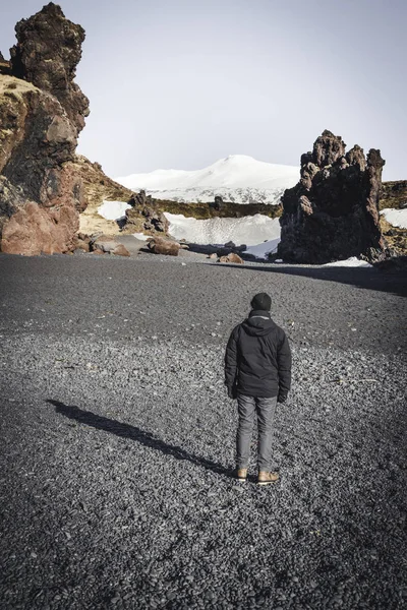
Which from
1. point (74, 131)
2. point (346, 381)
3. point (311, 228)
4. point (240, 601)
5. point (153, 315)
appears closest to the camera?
point (240, 601)

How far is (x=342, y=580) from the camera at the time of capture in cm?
355

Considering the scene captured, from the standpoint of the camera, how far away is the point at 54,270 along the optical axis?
65.9ft

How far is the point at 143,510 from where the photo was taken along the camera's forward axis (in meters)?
4.51

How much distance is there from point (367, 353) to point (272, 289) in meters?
7.62

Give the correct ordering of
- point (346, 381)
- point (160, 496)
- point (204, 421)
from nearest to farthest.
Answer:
point (160, 496) < point (204, 421) < point (346, 381)

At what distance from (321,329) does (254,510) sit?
31.7ft

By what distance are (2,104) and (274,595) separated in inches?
1100

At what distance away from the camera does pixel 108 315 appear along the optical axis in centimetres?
1436

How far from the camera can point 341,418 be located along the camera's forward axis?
749 centimetres

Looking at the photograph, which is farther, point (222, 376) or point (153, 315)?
point (153, 315)

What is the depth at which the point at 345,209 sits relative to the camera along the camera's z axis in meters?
37.6

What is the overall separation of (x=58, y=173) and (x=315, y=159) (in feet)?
86.6

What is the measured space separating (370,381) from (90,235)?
39.9 meters

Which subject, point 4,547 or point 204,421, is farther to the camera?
point 204,421

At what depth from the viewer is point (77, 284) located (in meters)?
18.1

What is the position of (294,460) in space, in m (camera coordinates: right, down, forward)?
(1.24, 2.11, 5.79)

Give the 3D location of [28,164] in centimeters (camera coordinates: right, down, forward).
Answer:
(-1036, -837, 2531)

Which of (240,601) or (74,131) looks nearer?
(240,601)

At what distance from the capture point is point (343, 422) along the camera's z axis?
23.9 ft

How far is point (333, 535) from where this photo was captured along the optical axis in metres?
4.16

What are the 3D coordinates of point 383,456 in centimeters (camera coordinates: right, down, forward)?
(249, 211, 591)

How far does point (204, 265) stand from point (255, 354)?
19776mm
